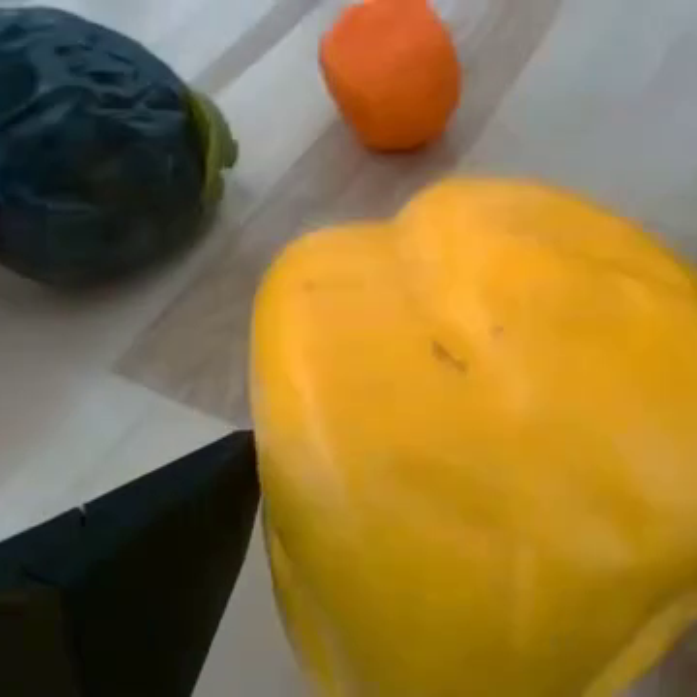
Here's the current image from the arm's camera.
Is the straight-line separation between the small round orange fruit at pixel <390, 59> and the gripper's fingertips more than 0.083m? Answer yes or no. -> Yes
one word, left or right: which side of the yellow fruit at pixel <531, 461> is the small round orange fruit at pixel <390, 59> on in the picture? -> left
Depth from the camera, the yellow fruit at pixel <531, 461> as reference: is the small round orange fruit at pixel <390, 59> farther or closer? -> farther
